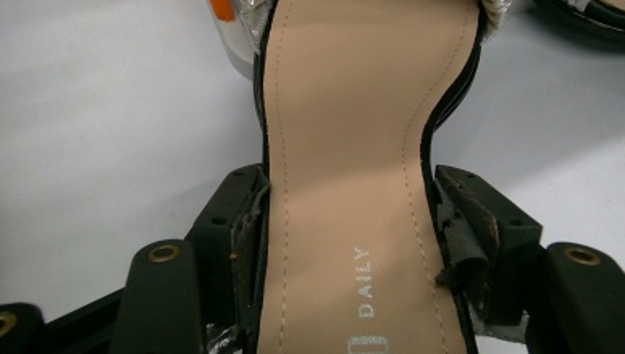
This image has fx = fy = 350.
Depth comparison of the spot at pixel 381,198 and the spot at pixel 333,23: the farther is the spot at pixel 333,23.
The spot at pixel 91,181 sits 135 mm from the camera.
From the look of it, the spot at pixel 386,217 is 81 mm from the camera.
In this image, the depth of the spot at pixel 407,57 is roughly 111 mm.
Of the spot at pixel 70,231 and the spot at pixel 483,282, the camera is closer to the spot at pixel 483,282.
